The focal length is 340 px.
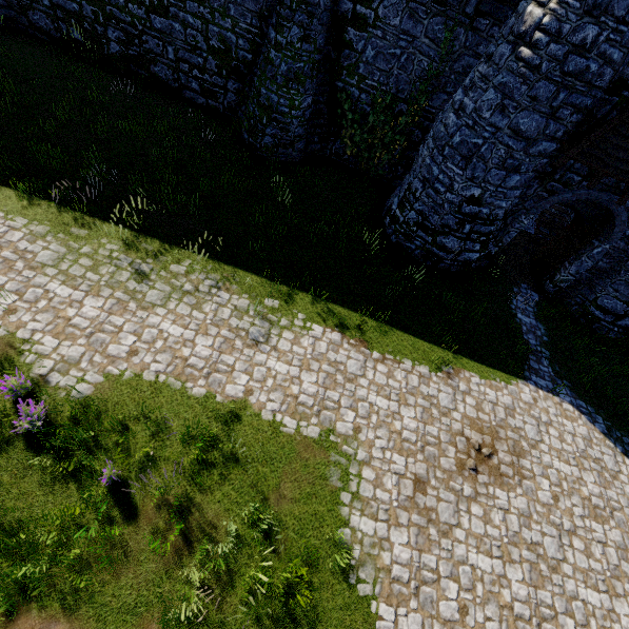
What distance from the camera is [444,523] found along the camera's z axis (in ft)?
25.0

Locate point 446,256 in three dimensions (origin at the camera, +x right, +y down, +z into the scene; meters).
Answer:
(4.95, -2.18, 12.49)

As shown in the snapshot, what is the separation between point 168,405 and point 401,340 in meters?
6.54

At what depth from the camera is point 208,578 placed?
6.07 metres

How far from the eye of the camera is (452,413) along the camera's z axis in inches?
364

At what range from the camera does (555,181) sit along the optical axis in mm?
10675

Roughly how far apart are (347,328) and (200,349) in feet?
13.3

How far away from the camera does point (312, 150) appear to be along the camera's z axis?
47.5 ft

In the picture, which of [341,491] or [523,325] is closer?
[341,491]

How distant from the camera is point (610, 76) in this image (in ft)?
26.9

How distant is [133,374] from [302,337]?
4122 mm

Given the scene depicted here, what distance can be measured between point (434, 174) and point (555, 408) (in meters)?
8.42

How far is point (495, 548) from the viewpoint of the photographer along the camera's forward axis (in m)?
7.62

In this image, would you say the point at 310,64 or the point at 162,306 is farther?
the point at 310,64

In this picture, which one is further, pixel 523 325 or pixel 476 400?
pixel 523 325

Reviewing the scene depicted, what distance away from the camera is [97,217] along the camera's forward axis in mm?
9728

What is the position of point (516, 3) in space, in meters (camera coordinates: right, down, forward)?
(6.18, -9.50, 9.89)

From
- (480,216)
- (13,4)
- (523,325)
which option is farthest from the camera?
(13,4)

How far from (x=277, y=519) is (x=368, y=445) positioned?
2584 mm

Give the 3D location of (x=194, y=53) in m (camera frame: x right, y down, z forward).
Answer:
(-4.74, -10.34, 13.18)

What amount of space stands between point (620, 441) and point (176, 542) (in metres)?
12.9

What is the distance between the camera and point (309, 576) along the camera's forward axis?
6457 mm

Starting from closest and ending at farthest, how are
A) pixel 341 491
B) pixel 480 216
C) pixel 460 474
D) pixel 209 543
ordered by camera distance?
pixel 209 543 < pixel 341 491 < pixel 460 474 < pixel 480 216
